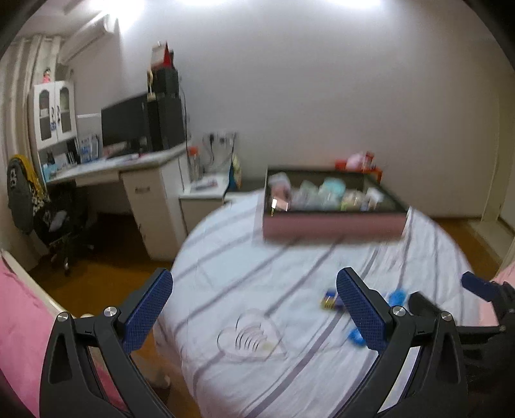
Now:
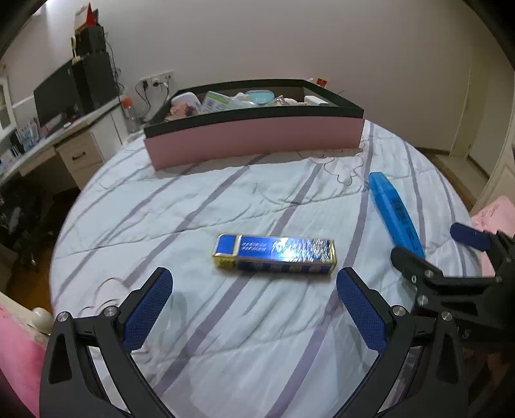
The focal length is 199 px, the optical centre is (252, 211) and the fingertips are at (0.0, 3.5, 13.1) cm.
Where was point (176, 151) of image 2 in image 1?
[285, 230]
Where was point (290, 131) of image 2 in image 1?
[361, 225]
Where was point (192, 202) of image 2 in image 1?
[301, 268]
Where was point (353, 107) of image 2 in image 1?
[401, 206]
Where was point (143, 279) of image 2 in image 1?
[280, 312]
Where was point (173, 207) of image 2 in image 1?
[289, 270]
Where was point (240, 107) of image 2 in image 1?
[330, 204]
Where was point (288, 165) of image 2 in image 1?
[358, 248]
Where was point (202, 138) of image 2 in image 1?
[305, 224]
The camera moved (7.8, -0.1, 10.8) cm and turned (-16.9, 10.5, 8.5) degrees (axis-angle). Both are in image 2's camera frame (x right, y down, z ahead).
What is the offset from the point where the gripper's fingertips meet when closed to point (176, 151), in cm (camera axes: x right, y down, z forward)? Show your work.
Same point in image 1: (285, 230)
Lens distortion: too large to triangulate
Depth by eye ≈ 21.0 cm
Right of the camera ≈ -8.7 cm
Down from the camera ≈ -7.0 cm
Offset = (right, down, depth) - fingertips = (-8.7, -7.0, 21.0) - (0.0, 3.5, 13.1) = (-8.7, -10.5, 7.9) cm
Between the fingers? no
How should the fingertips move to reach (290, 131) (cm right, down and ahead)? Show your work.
Same point in image 1: (361, 225)
Lens distortion: too large to triangulate
Depth by eye ≈ 21.5 cm
Right of the camera ≈ 4.4 cm
Down from the camera ≈ -9.4 cm
Offset = (right, down, depth) - fingertips = (4.4, -9.4, 21.5) - (0.0, 3.5, 13.1) = (4.4, -12.9, 8.4) cm
Between the fingers? no
